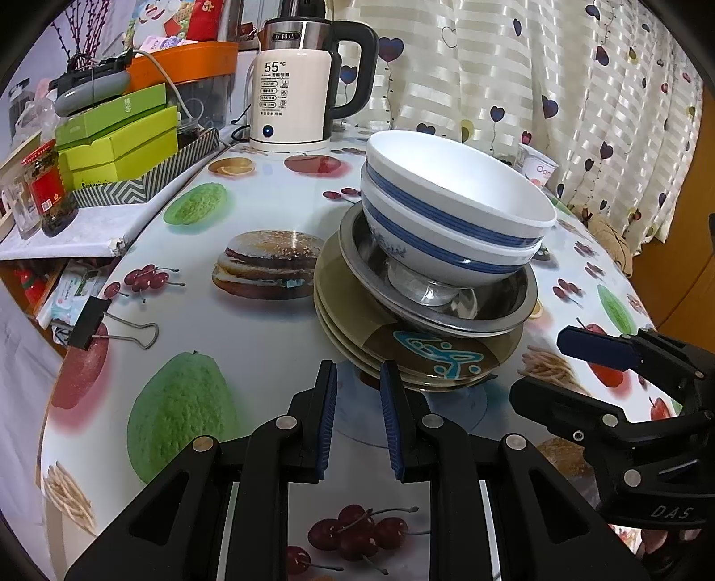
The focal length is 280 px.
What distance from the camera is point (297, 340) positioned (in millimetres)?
173

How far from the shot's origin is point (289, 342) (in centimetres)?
17.1

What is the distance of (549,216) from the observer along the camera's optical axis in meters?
0.12

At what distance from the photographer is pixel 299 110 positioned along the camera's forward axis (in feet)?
1.12

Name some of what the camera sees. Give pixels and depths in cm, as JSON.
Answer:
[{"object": "electric kettle", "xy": [290, 98], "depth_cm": 32.3}]

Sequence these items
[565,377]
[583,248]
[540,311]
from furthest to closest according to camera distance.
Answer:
[583,248] → [540,311] → [565,377]

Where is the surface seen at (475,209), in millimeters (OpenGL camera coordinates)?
(46, 34, -93)

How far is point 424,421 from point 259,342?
0.402ft

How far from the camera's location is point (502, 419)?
151 millimetres

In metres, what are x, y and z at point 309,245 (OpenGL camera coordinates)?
(-0.041, 0.048, -0.237)

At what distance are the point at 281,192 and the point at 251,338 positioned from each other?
0.639 ft

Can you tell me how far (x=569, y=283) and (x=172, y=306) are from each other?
1.382ft

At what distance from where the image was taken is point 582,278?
28.8 centimetres

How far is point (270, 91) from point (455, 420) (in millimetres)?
461

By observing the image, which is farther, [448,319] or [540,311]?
[540,311]

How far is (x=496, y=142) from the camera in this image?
1.895 feet

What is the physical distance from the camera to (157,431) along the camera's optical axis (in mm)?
115

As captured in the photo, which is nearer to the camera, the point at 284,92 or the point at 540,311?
the point at 540,311
